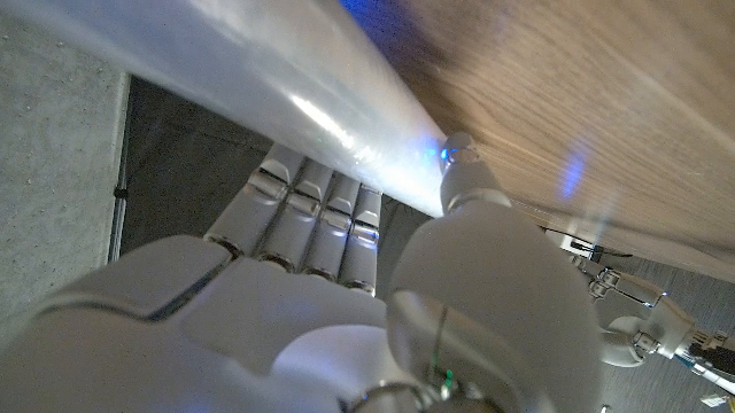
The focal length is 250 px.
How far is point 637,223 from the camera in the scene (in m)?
0.335

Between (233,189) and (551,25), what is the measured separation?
2.570 ft

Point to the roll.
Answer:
(288, 92)

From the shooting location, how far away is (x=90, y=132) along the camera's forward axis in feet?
1.831

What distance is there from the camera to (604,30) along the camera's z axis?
0.083 m

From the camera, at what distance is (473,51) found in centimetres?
11.5

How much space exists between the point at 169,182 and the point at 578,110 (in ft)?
2.824

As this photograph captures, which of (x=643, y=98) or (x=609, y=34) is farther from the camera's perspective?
(x=643, y=98)

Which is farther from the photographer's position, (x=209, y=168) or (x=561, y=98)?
(x=209, y=168)

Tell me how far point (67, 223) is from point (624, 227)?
3.555 feet

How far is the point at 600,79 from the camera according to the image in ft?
0.347

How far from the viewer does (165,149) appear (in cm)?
67.5

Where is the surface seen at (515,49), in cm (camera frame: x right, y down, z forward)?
(6.3, -6.2, 10.5)

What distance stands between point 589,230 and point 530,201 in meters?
0.221

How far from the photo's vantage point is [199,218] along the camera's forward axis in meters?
0.744

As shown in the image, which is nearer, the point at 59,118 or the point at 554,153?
the point at 554,153

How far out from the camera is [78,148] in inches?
21.44

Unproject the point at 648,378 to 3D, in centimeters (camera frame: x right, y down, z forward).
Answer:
(148.1, 79.2, 132.0)
